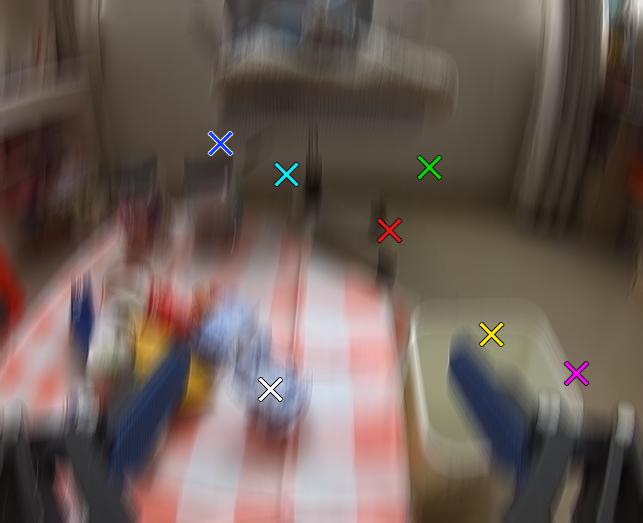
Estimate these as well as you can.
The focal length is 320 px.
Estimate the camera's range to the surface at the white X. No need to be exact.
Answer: About 0.28 m from the camera.
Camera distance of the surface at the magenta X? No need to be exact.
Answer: 0.60 m.
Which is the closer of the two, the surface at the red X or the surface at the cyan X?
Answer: The surface at the red X is the nearer one.
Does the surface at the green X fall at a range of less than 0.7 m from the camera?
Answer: No
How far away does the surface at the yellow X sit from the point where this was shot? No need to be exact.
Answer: It's about 0.44 m away.
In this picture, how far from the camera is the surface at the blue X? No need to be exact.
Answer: Maybe 1.34 m.
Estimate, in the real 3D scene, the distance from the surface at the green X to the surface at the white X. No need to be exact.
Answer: Straight line: 1.38 m.
